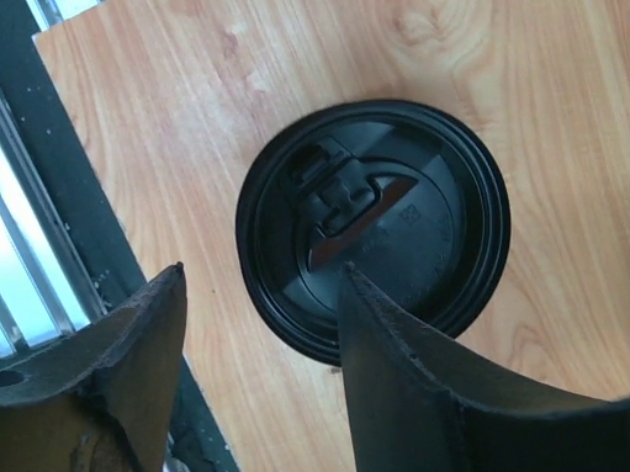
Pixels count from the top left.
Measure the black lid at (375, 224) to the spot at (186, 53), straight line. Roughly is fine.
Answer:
125 mm.
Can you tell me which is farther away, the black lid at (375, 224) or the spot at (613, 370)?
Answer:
The spot at (613, 370).
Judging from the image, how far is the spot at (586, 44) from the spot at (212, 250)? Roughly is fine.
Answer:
195 mm.
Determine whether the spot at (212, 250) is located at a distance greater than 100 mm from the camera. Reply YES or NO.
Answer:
YES.
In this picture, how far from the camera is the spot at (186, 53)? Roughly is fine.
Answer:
241 mm.
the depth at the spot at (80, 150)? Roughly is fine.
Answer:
269 mm.
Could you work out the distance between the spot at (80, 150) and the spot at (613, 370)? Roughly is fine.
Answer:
294 mm.
